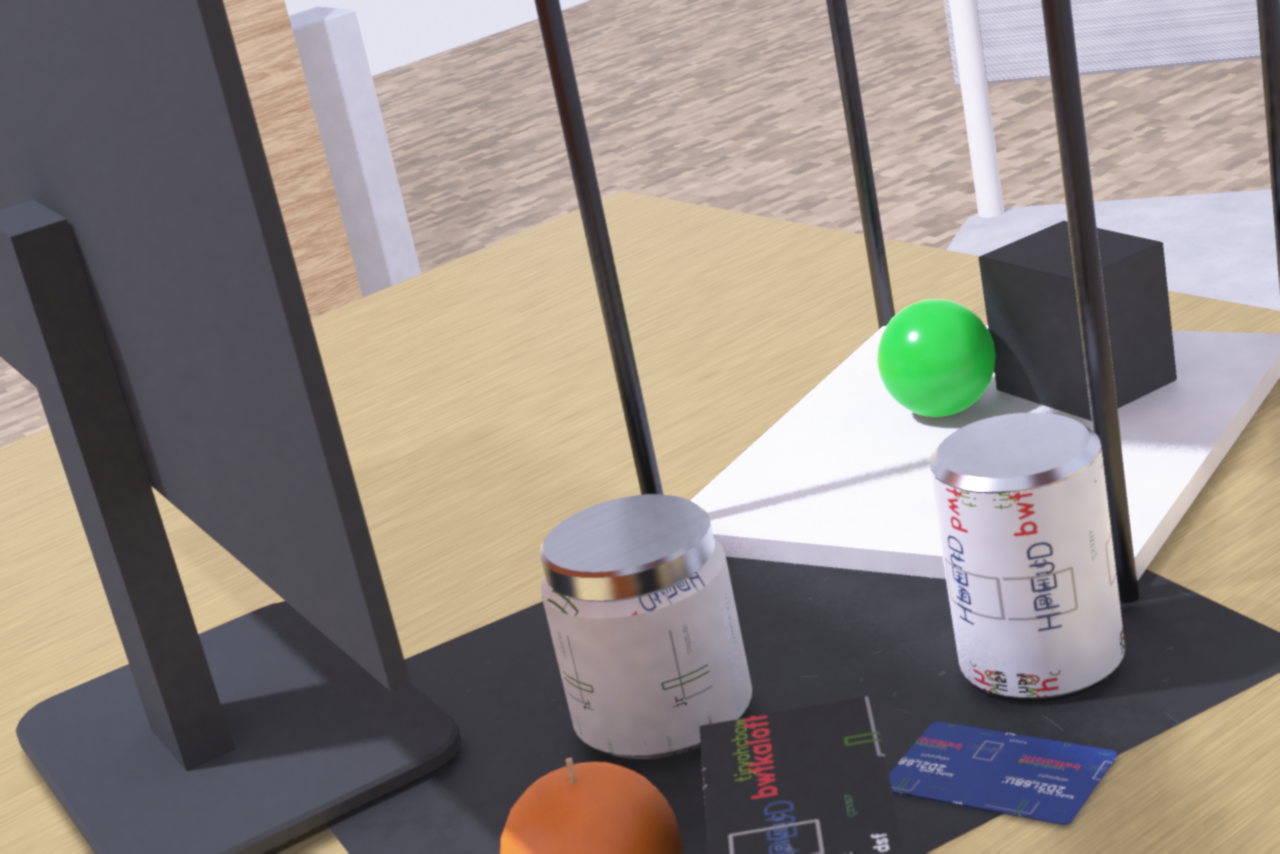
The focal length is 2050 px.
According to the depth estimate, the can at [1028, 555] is 86.8 centimeters from the camera.
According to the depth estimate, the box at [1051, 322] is 112.1 centimeters from the camera.
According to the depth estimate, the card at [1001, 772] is 85.6 centimeters from the camera.
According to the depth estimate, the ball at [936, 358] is 112.9 centimeters from the camera.
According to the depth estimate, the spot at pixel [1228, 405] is 110.9 centimeters from the camera.
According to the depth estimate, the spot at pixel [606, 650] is 89.4 centimeters from the camera.
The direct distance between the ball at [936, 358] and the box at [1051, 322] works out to 6.5 centimeters.
